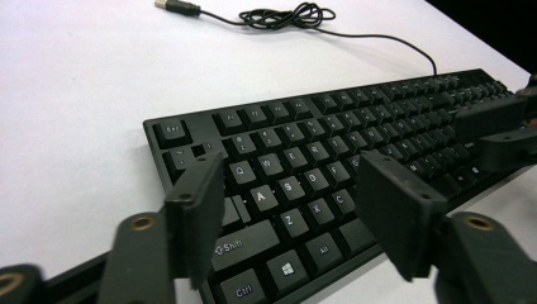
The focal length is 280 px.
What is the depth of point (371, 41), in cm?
37.5
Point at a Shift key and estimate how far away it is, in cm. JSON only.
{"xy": [241, 246], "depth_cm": 13.5}
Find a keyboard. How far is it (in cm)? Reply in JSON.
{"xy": [295, 241], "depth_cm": 14.7}
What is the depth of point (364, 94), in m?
0.25
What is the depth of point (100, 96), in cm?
19.3
